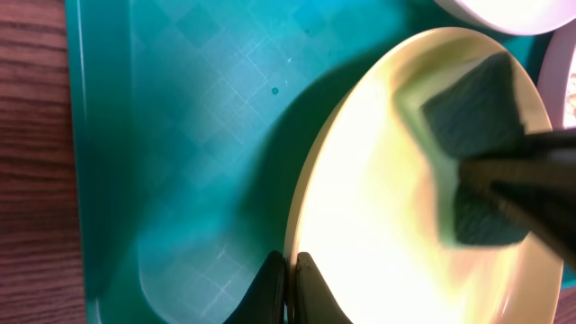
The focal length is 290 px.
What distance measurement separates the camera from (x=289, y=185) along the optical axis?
0.427 ft

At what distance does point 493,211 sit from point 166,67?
0.501 feet

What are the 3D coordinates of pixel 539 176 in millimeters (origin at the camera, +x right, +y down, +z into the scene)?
(93, 5, 107)

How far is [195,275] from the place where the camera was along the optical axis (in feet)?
0.393

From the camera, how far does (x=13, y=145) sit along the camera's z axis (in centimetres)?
9.4

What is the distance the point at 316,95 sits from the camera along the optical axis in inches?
5.10

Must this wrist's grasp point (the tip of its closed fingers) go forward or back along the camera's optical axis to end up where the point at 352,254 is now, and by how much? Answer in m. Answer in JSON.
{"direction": "forward", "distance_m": 0.028}

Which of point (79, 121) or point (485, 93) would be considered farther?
point (485, 93)

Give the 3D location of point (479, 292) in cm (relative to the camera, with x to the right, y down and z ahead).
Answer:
(10.8, 7.3, 16.3)

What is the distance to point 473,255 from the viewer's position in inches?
6.28

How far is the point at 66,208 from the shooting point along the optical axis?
101 millimetres

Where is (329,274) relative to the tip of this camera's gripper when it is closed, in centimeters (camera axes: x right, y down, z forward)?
(1.7, 1.1, 2.1)

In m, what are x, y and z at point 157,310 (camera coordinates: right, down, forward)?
(-0.052, 0.059, 0.115)

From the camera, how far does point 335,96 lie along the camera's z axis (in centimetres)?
13.3

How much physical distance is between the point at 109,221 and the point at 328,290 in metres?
0.082

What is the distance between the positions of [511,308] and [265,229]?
6.32 inches

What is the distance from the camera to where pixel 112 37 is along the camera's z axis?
94 millimetres

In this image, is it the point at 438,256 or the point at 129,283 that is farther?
the point at 438,256

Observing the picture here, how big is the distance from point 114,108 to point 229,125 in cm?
4.0

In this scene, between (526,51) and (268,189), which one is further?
(526,51)

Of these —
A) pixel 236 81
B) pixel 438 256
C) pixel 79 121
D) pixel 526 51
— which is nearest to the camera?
pixel 79 121

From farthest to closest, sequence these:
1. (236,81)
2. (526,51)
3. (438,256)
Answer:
(526,51) → (438,256) → (236,81)

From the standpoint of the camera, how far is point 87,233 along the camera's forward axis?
0.099 meters

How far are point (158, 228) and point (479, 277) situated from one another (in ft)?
0.556

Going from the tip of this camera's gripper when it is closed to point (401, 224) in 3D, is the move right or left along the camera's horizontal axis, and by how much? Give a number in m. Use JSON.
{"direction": "right", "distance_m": 0.055}

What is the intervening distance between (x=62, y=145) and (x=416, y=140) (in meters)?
0.141

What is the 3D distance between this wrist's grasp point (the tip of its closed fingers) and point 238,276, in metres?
0.041
